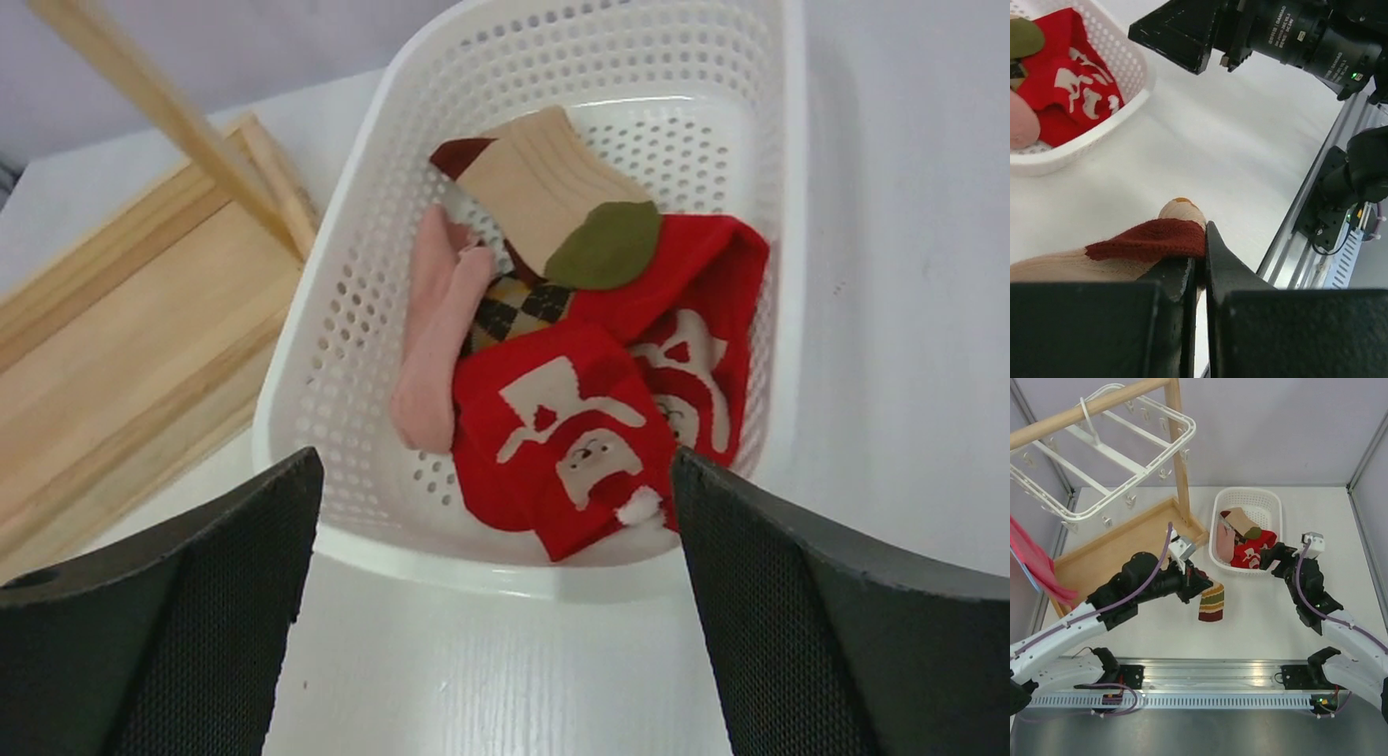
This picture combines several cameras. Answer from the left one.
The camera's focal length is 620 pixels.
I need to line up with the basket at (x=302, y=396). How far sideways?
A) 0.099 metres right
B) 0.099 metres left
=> B
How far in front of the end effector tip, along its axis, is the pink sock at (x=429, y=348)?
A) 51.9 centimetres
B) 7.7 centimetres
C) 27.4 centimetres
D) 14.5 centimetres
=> D
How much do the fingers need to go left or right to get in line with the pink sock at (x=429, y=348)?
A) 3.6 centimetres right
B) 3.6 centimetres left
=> B
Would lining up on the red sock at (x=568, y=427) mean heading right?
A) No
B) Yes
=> B
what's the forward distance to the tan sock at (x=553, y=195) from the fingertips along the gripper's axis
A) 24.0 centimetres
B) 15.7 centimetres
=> A
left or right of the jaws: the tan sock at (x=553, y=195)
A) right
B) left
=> A
